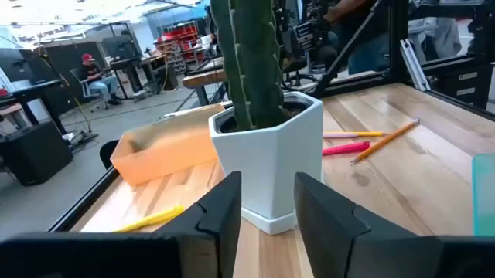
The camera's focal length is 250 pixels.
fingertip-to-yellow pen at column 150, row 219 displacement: 16.1cm to the left, 18.6cm down, 21.8cm forward
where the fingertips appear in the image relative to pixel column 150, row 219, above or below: above
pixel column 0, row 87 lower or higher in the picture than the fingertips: higher
